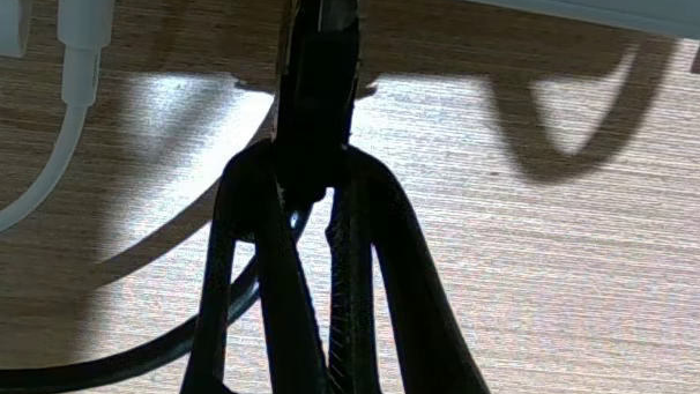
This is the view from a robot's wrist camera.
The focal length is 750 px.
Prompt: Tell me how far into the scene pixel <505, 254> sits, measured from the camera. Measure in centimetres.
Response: ~16.6 cm

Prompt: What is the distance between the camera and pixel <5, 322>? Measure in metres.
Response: ~0.163 m

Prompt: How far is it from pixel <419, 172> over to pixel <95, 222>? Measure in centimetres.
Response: ~6.7 cm

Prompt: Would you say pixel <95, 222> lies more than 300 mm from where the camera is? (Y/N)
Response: N

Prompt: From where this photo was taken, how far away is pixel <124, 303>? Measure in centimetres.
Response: ~16.3 cm

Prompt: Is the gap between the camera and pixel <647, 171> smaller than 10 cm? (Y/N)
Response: N

